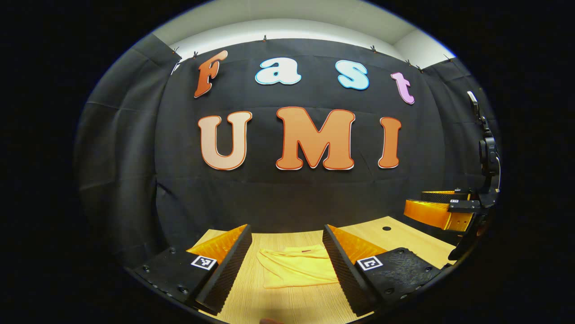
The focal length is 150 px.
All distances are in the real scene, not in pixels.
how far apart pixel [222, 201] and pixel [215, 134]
Close to 39.1 centimeters.

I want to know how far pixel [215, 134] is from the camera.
The camera is 63.7 centimeters from pixel [215, 134].

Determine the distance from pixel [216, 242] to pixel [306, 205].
approx 64.6 centimeters

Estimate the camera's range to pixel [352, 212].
Maybe 72.0 centimeters.

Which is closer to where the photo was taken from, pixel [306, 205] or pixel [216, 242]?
Pixel [216, 242] is nearer.

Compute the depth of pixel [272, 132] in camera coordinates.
The camera is 64.0 centimeters from pixel [272, 132].

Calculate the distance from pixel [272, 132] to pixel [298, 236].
Roughly 60.0 centimeters in a straight line.

